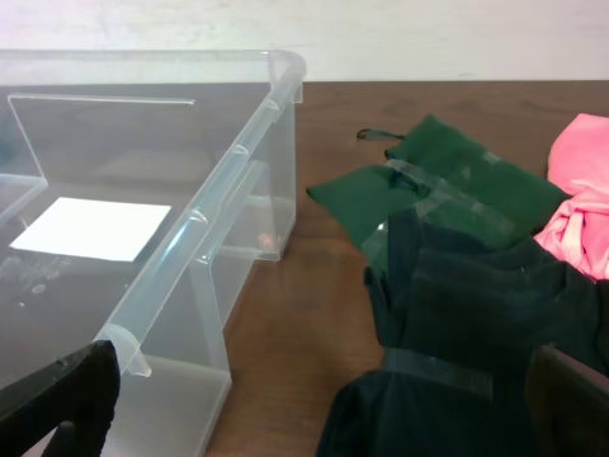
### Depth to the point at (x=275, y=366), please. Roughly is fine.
The depth is 26 centimeters.

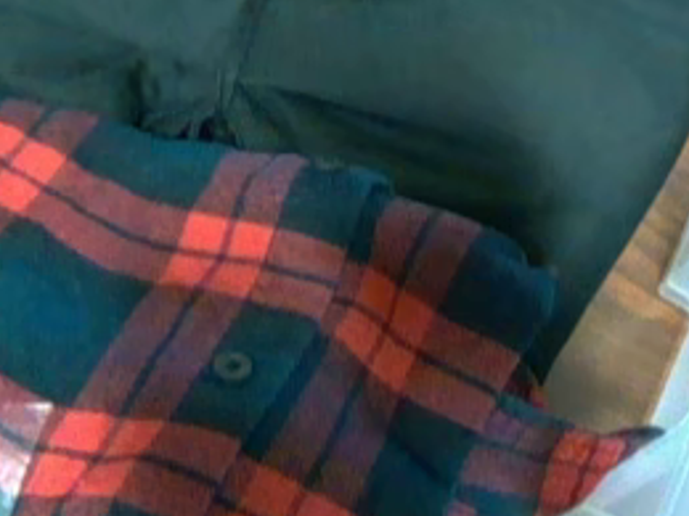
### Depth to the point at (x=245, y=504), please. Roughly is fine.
The depth is 23 centimeters.

